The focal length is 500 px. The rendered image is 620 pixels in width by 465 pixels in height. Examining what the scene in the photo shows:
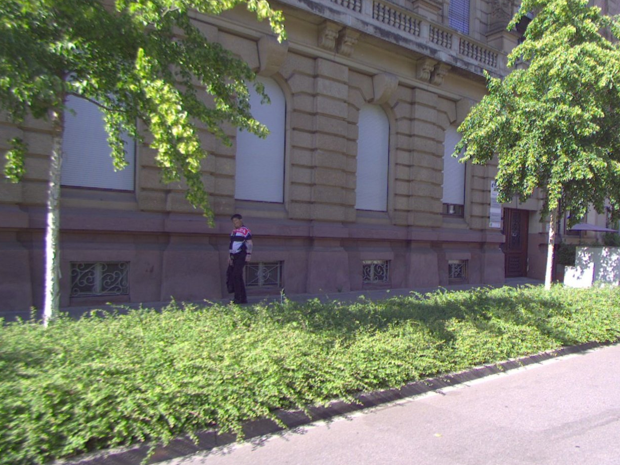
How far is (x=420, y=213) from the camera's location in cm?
1396

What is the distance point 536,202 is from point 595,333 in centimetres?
1114

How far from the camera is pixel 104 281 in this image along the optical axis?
974 centimetres

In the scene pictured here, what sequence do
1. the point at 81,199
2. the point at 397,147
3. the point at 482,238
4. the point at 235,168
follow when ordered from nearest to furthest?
the point at 81,199 → the point at 235,168 → the point at 397,147 → the point at 482,238

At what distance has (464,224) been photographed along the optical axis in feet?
50.7

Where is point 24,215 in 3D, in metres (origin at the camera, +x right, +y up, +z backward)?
(-4.66, 0.26, -8.85)

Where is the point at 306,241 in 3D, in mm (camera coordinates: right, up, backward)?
(-50, -201, -12190)

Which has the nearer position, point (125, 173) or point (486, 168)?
point (125, 173)

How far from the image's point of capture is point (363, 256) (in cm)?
1298

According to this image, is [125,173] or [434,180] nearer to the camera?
[125,173]

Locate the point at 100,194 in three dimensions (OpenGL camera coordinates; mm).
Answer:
(-3903, 684, -9935)

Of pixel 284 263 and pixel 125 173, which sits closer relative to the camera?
pixel 125 173

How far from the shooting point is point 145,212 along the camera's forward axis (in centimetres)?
1016

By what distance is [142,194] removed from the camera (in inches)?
398

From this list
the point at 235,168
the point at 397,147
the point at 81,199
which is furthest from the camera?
the point at 397,147

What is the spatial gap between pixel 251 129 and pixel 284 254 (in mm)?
5931

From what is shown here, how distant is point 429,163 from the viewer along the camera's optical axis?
46.5 feet

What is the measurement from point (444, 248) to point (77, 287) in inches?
386

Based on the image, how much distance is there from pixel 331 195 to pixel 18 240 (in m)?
6.41

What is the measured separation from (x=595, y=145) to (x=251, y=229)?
23.2ft

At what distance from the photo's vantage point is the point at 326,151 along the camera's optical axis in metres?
12.2

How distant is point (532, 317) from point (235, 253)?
5601mm

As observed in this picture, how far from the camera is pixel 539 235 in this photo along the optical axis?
17748 mm
